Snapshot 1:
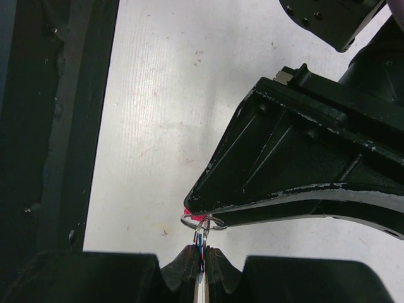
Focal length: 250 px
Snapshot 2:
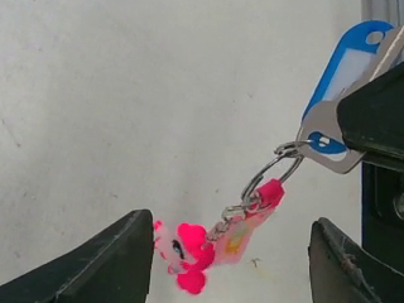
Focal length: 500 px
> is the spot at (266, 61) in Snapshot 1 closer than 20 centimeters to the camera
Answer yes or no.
No
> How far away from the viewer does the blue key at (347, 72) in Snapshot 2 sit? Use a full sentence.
The distance between the lens and the blue key at (347, 72) in Snapshot 2 is 17.4 centimeters.
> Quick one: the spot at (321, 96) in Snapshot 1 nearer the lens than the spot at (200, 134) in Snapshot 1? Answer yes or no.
Yes
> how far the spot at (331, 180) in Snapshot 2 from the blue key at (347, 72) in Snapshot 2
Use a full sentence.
Going straight from the spot at (331, 180) in Snapshot 2 to the blue key at (347, 72) in Snapshot 2 covers 27.8 centimeters.
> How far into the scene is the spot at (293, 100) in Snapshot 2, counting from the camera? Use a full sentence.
Seen from the camera, the spot at (293, 100) in Snapshot 2 lies at a depth of 45.8 centimeters.
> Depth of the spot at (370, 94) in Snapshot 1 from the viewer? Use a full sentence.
Judging by eye, the spot at (370, 94) in Snapshot 1 is 9.8 centimeters from the camera.
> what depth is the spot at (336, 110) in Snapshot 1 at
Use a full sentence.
Relative to the camera, the spot at (336, 110) in Snapshot 1 sits at a depth of 10.1 centimeters.
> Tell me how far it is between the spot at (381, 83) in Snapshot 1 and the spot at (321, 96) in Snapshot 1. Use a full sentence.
The estimated distance from the spot at (321, 96) in Snapshot 1 to the spot at (381, 83) in Snapshot 1 is 2.2 centimeters.
